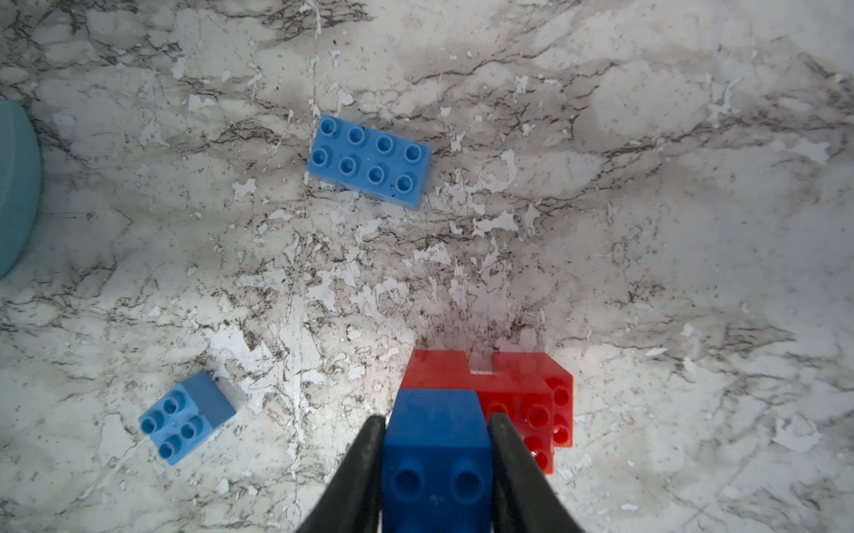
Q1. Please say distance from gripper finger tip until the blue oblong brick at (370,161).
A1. Approx. 0.129 meters.

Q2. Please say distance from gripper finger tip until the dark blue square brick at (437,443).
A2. Approx. 0.023 meters.

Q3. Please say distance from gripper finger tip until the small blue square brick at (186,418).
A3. Approx. 0.157 meters.

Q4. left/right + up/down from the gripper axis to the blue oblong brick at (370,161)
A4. Left by 0.034 meters, up by 0.062 meters.

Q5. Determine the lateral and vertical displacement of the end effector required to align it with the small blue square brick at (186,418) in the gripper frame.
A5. Left by 0.137 meters, down by 0.058 meters.

